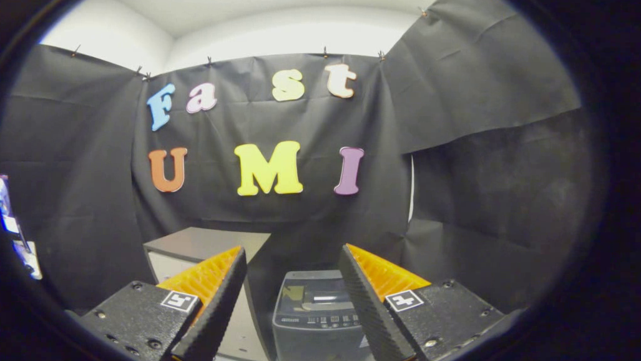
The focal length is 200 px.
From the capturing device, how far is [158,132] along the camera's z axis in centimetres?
96.0

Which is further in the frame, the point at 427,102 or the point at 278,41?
the point at 278,41

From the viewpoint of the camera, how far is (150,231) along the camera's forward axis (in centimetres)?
98.0

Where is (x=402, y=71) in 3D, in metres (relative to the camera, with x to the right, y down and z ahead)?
(0.515, -0.720, 0.947)

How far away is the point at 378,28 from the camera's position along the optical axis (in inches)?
40.40

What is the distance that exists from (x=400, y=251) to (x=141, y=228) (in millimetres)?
1714

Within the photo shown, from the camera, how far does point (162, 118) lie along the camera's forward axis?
0.942 meters

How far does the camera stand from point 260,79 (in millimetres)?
997

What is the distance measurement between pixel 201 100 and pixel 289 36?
0.773 m

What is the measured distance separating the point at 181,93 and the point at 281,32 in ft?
2.755

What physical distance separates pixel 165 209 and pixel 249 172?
68.0 centimetres

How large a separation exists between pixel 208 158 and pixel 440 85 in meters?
1.287

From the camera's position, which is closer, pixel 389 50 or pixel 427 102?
pixel 427 102

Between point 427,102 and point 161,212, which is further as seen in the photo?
point 161,212

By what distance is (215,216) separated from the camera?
103.8cm

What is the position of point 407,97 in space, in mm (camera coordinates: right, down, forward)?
(519, -533, 982)

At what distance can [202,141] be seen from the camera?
0.997 meters

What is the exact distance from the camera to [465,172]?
74.3cm

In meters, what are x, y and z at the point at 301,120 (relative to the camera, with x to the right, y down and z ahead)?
(-0.099, -0.365, 1.030)

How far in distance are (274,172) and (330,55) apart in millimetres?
909

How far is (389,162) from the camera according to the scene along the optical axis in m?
1.077
